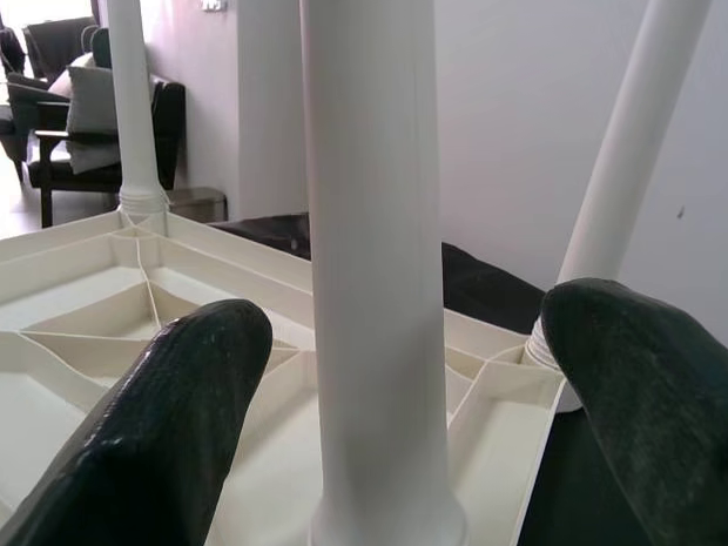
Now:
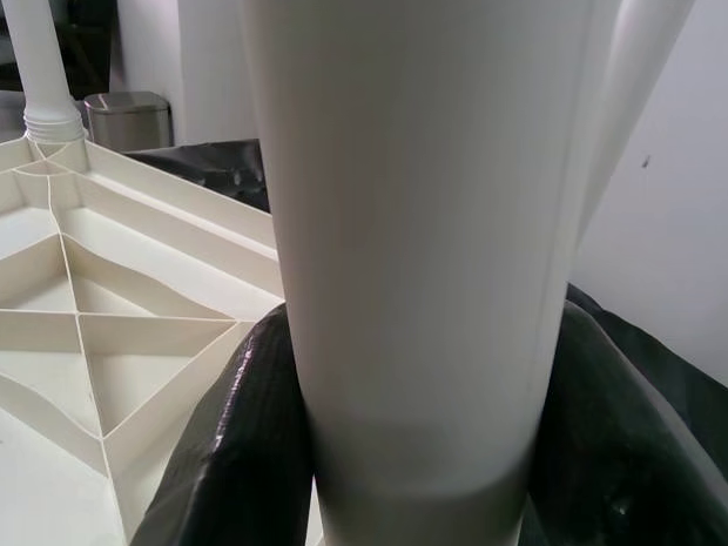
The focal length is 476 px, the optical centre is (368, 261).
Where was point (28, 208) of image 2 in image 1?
[117, 267]
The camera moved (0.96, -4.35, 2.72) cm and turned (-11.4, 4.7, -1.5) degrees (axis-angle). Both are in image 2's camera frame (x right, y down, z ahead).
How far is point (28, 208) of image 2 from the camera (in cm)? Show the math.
Match in image 1: (117, 267)
Lens distortion: small
Corrected for the turn = (117, 267) rotated by (11.4, -4.7, 1.5) degrees = (60, 161)
Parallax in y = 161 − 208 = -47 px
Pixels from centre = 161 − 261 = -100 px
Depth = (focal length × move down − pixels from centre × move ahead) ÷ parallax = (476 × (-4.35) − (-100) × 2.72) ÷ (-47) = (-2070.6 − (-272)) ÷ (-47) = -1798.6 ÷ (-47) = 38.3 cm
